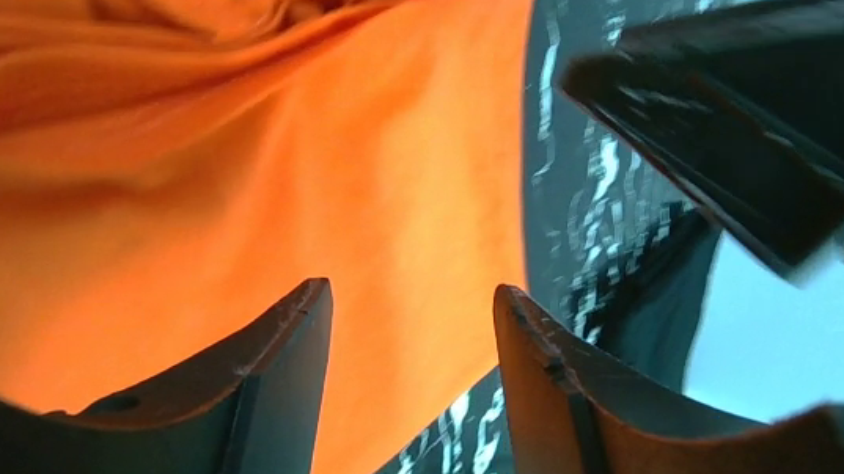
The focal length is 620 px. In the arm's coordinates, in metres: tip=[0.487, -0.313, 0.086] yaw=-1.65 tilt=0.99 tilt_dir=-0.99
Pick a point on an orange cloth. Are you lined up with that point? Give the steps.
Orange cloth: at (220, 65)
Where the gripper would land if lowered straight down: (257, 241)
Error right in the picture ≈ -0.015 m
Error up in the picture ≈ 0.053 m
Picture right, in the arm's axes = (cos(yaw), sin(yaw)) = (cos(-1.65), sin(-1.65)) = (-0.079, -0.997)
Picture up, in the arm's axes = (-sin(yaw), cos(yaw)) = (0.997, -0.079)
Move = error right * picture right + error up * picture up = -0.015 * (-0.079, -0.997) + 0.053 * (0.997, -0.079) = (0.054, 0.011) m
Target = tip + move = (0.487, -0.313) + (0.054, 0.011) = (0.541, -0.302) m
Length of the move = sqrt(0.054^2 + 0.011^2) = 0.055 m
Lined up (within 0.02 m)? 0.055 >= 0.02, so no
